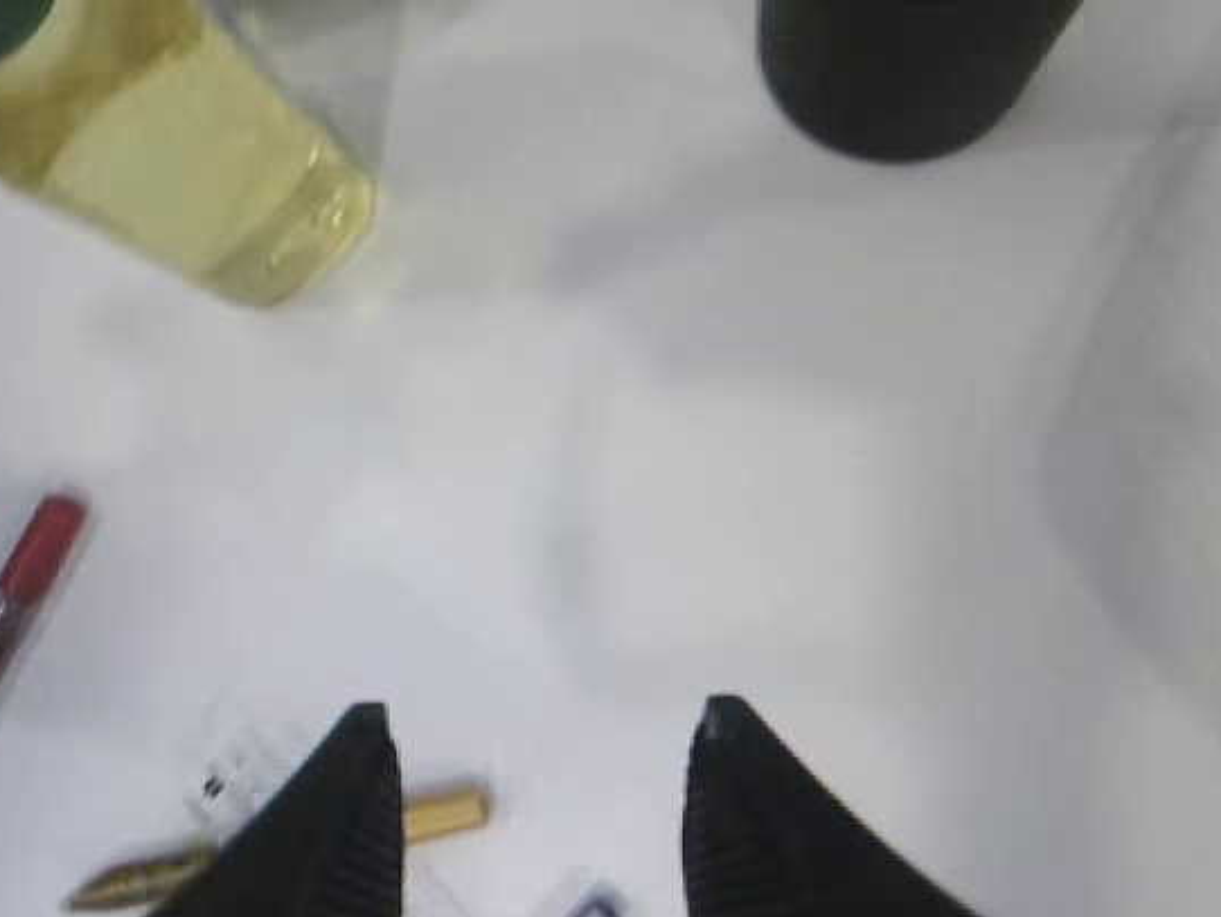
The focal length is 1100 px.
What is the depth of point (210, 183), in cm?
27.1
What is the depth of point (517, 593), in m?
0.329
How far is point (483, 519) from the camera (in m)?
0.332
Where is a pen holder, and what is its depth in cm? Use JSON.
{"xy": [890, 79], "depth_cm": 27.0}
